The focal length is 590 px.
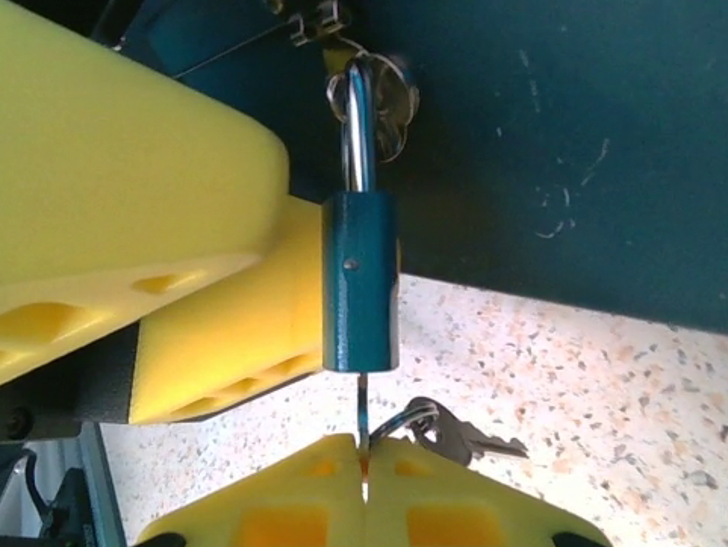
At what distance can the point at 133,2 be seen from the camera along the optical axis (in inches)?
5.70

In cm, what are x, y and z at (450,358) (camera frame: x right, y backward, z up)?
(3.1, -21.2, -3.0)

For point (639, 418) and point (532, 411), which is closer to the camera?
point (639, 418)

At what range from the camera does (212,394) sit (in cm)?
11.8

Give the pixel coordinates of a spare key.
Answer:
(465,440)

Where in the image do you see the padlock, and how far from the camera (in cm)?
(360, 281), 8.0 cm

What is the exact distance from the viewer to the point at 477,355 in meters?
0.202

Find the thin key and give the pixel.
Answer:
[362,409]

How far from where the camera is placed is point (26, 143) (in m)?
0.055

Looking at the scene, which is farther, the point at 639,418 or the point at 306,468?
the point at 639,418

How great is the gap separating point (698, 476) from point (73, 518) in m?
0.433

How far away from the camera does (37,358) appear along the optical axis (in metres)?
0.071

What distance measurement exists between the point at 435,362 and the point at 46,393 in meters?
0.132

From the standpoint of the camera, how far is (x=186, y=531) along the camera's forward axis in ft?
0.216

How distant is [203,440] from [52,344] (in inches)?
11.29

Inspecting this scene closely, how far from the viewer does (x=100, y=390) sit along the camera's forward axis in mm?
123

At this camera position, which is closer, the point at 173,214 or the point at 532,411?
the point at 173,214

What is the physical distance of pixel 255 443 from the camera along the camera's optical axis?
0.964ft

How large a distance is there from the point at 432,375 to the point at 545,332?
4.9 centimetres

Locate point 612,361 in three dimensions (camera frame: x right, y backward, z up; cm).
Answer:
(6.8, -16.5, -2.4)
